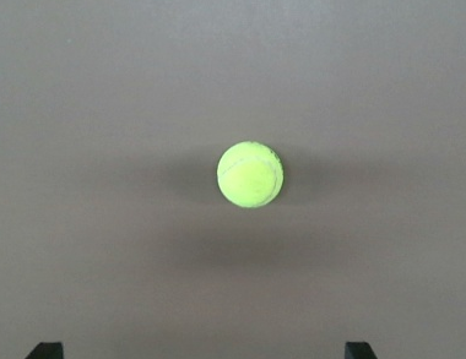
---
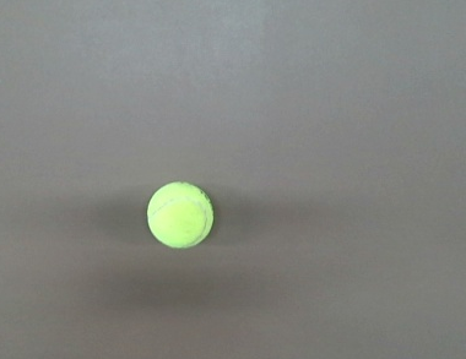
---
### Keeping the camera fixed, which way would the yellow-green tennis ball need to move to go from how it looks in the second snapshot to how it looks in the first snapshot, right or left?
Right

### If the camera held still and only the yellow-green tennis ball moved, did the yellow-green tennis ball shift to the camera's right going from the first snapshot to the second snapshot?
No

